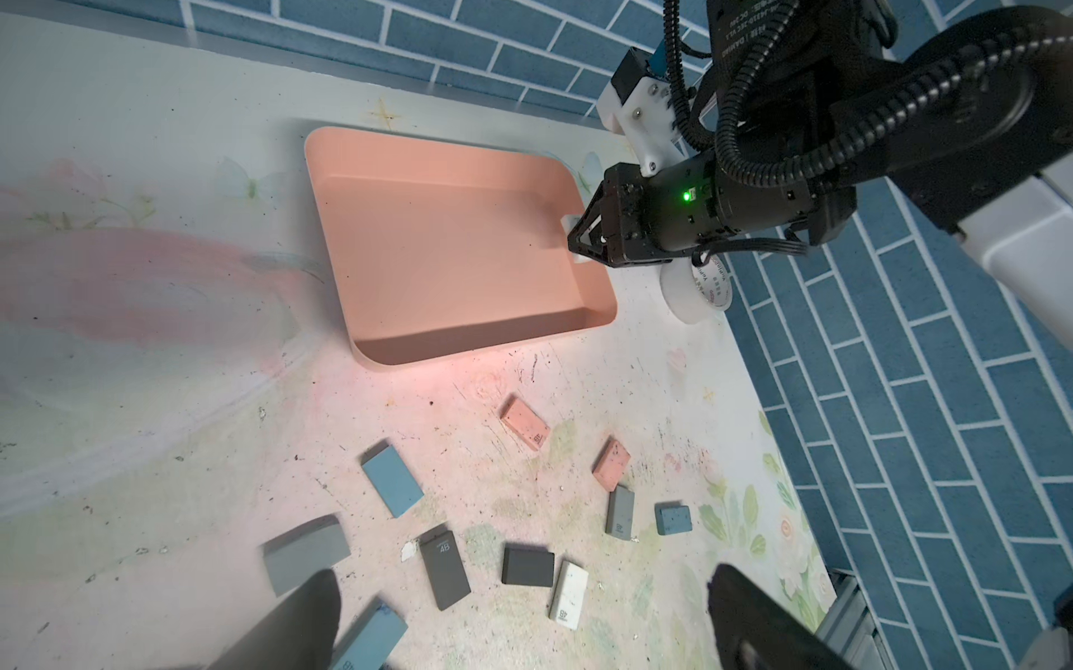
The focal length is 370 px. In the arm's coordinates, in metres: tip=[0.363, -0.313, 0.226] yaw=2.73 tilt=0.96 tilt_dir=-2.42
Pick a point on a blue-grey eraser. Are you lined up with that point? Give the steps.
Blue-grey eraser: pixel (366, 645)
Going straight down, the gripper lands at: (368, 534)
Error right in the picture: about 0.005 m
Error up in the picture: about -0.062 m
Picture right, in the arm's axes = (cos(yaw), sin(yaw)) = (cos(2.73), sin(2.73)) = (-0.916, 0.400)
Picture up, in the arm's axes = (-sin(yaw), cos(yaw)) = (-0.400, -0.916)
Move = error right * picture right + error up * picture up = 0.005 * (-0.916, 0.400) + (-0.062) * (-0.400, -0.916) = (0.020, 0.059) m
Target = tip + move = (0.363, -0.313) + (0.020, 0.059) = (0.383, -0.254) m
Distance to move = sqrt(0.020^2 + 0.059^2) = 0.062 m
Lined up (within 0.02 m)? 0.062 >= 0.02, so no
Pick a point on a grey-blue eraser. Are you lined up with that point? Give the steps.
Grey-blue eraser: pixel (311, 548)
Going straight down, the gripper lands at: (368, 534)
Error right in the picture: about -0.037 m
Error up in the picture: about -0.006 m
Picture right, in the arm's axes = (cos(yaw), sin(yaw)) = (cos(2.73), sin(2.73)) = (-0.916, 0.400)
Picture up, in the arm's axes = (-sin(yaw), cos(yaw)) = (-0.400, -0.916)
Move = error right * picture right + error up * picture up = -0.037 * (-0.916, 0.400) + (-0.006) * (-0.400, -0.916) = (0.036, -0.009) m
Target = tip + move = (0.363, -0.313) + (0.036, -0.009) = (0.399, -0.322) m
Distance to move = sqrt(0.036^2 + (-0.009)^2) = 0.037 m
Lined up (within 0.02 m)? 0.037 >= 0.02, so no
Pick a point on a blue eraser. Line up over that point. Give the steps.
Blue eraser: pixel (393, 480)
Going straight down, the gripper lands at: (368, 534)
Error right in the picture: about 0.010 m
Error up in the picture: about 0.034 m
Picture right, in the arm's axes = (cos(yaw), sin(yaw)) = (cos(2.73), sin(2.73)) = (-0.916, 0.400)
Picture up, in the arm's axes = (-sin(yaw), cos(yaw)) = (-0.400, -0.916)
Move = error right * picture right + error up * picture up = 0.010 * (-0.916, 0.400) + 0.034 * (-0.400, -0.916) = (-0.023, -0.027) m
Target = tip + move = (0.363, -0.313) + (-0.023, -0.027) = (0.340, -0.340) m
Distance to move = sqrt((-0.023)^2 + (-0.027)^2) = 0.035 m
Lined up already (within 0.02 m)? 0.035 >= 0.02, so no
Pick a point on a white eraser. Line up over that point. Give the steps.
White eraser: pixel (568, 601)
Going straight down, the gripper lands at: (368, 534)
Error right in the picture: about 0.167 m
Error up in the picture: about -0.054 m
Picture right, in the arm's axes = (cos(yaw), sin(yaw)) = (cos(2.73), sin(2.73)) = (-0.916, 0.400)
Picture up, in the arm's axes = (-sin(yaw), cos(yaw)) = (-0.400, -0.916)
Move = error right * picture right + error up * picture up = 0.167 * (-0.916, 0.400) + (-0.054) * (-0.400, -0.916) = (-0.131, 0.116) m
Target = tip + move = (0.363, -0.313) + (-0.131, 0.116) = (0.232, -0.197) m
Distance to move = sqrt((-0.131)^2 + 0.116^2) = 0.175 m
Lined up already (within 0.02 m)? 0.175 >= 0.02, so no
